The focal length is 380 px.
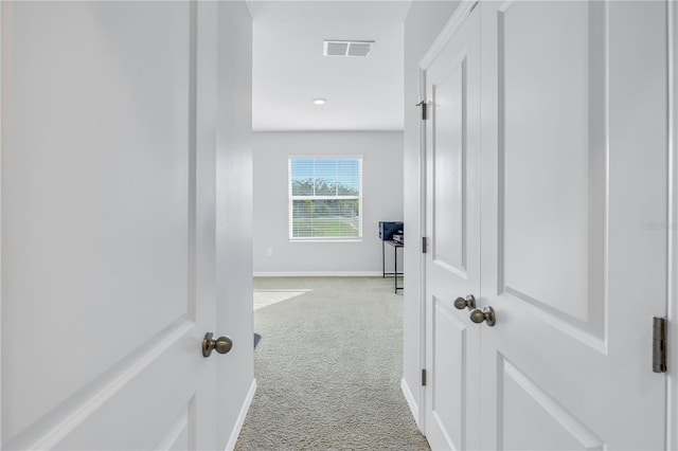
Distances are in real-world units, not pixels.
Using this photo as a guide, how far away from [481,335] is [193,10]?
1.29 meters

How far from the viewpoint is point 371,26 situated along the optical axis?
268 cm

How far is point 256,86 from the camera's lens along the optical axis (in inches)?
162

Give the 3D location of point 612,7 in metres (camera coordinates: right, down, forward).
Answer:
(0.50, -0.40, 0.70)

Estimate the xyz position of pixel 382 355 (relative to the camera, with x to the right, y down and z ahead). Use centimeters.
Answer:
(37, 109, 320)

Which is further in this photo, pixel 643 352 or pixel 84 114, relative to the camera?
pixel 643 352

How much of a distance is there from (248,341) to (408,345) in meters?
1.01

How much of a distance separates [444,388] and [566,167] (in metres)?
1.23

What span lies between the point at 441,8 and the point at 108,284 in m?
1.79

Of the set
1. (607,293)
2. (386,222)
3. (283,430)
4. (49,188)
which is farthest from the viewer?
(386,222)

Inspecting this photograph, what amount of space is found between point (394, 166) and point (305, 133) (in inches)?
66.7

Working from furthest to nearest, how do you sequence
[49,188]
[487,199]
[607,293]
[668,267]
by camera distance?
[487,199], [607,293], [668,267], [49,188]

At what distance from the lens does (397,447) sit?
195 centimetres

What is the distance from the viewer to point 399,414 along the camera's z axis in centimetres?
226

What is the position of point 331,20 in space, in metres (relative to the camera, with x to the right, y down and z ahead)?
(-0.05, -1.40, 2.60)

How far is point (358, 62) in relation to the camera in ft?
11.3

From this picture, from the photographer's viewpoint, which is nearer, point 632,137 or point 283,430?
point 632,137

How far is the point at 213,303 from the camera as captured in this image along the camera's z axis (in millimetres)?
1041

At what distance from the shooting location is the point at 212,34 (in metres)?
1.02

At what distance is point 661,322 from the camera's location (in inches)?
23.7

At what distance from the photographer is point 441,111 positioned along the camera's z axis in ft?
5.84

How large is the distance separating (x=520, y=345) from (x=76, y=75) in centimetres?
113

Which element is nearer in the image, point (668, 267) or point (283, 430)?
point (668, 267)
